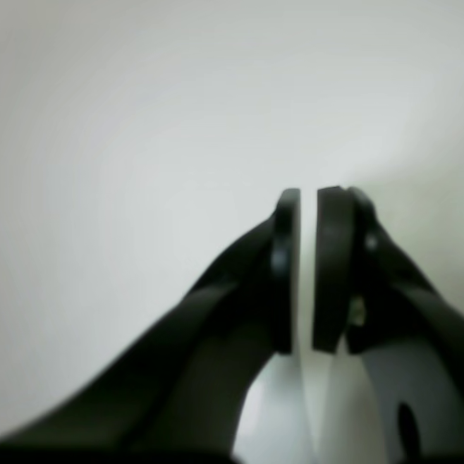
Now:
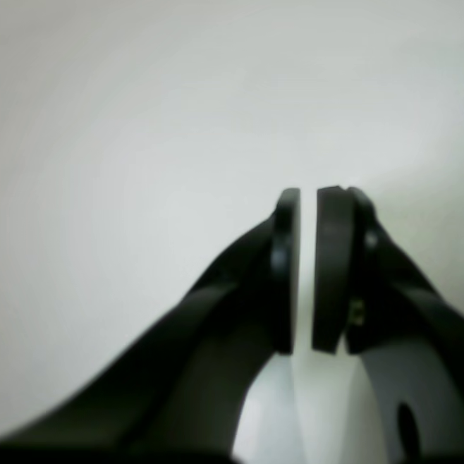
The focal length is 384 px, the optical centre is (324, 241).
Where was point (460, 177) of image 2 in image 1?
[461, 168]
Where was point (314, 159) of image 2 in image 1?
[315, 147]
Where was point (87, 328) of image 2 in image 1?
[85, 316]
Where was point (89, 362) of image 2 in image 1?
[88, 351]
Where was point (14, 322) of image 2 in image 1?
[9, 310]
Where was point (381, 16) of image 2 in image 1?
out of view
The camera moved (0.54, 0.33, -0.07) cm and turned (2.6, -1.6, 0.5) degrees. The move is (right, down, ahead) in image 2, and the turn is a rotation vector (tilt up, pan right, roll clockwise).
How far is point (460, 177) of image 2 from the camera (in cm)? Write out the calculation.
Match in image 1: (461, 168)
Lens distortion: small
With the camera's turn undone = (461, 168) rotated by (-2.6, 1.6, -0.5) degrees = (472, 184)
Parallax in x = 472 - 460 = 12 px
Pixels from centre = 472 - 324 = 148 px
Depth = (focal length * move right - pixels from centre * move ahead) / parallax = (384 * 0.54 - 148 * (-0.07)) / 12 = (207.36 - (-10.36)) / 12 = 217.72 / 12 = 18.1 cm
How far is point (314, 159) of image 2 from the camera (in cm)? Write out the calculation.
Match in image 1: (315, 147)
Lens distortion: small
With the camera's turn undone = (315, 147) rotated by (-2.6, 1.6, -0.5) degrees = (325, 165)
Parallax in x = 325 - 314 = 11 px
Pixels from centre = 325 - 324 = 1 px
Depth = (focal length * move right - pixels from centre * move ahead) / parallax = (384 * 0.54 - 1 * (-0.07)) / 11 = (207.36 - (-0.07)) / 11 = 207.43 / 11 = 18.9 cm
